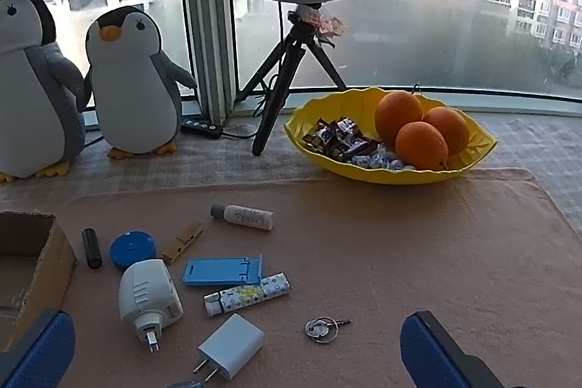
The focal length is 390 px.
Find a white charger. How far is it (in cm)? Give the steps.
Position in the image: (235, 340)
Edges: (210, 335), (243, 366)
Size in the image = sqrt((243 - 210)^2 + (366 - 335)^2) = 45 px
True size ≈ 3.8 cm
Distance from the camera = focal length * true size / size in the image = 390 * 3.8 / 45 = 32.9 cm
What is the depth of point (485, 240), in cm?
39.1
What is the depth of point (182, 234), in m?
0.422
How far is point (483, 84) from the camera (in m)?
0.630
